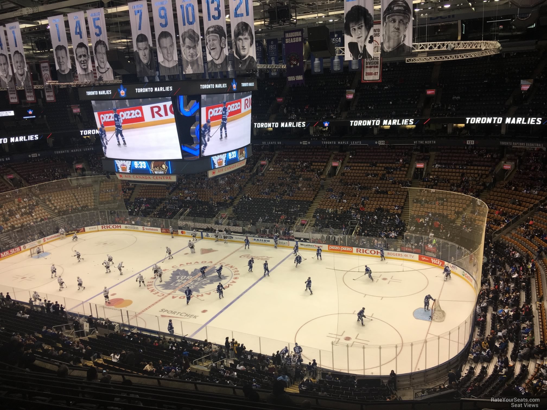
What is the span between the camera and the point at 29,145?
48.0 meters

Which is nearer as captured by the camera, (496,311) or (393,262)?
(496,311)

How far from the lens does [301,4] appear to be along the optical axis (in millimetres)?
28062

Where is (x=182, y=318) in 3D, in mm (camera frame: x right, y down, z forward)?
(-4691, 5834, 22266)

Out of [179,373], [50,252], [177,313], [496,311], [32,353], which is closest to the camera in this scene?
[32,353]

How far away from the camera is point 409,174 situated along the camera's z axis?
36.0 m

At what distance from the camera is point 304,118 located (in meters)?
39.8

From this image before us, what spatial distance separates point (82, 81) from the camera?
82.4 ft

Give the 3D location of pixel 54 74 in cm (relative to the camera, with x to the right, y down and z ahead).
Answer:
(-2441, -1454, 4822)

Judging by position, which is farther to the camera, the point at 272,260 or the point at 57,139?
the point at 57,139

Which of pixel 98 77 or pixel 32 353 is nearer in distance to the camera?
pixel 32 353

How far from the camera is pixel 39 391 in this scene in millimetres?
7320

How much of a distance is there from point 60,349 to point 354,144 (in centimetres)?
3169

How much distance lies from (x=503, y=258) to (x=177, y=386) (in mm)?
19035

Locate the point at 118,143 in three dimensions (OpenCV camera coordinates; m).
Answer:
(-9.10, -3.60, 25.47)

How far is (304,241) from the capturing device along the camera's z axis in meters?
32.6

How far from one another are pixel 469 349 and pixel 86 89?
23336mm

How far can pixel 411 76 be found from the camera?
130 feet

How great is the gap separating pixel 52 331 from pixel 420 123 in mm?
28937

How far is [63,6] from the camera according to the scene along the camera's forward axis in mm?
26531

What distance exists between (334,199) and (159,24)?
64.7ft

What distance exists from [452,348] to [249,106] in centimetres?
1782

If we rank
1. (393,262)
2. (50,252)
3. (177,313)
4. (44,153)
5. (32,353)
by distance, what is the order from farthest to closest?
1. (44,153)
2. (50,252)
3. (393,262)
4. (177,313)
5. (32,353)
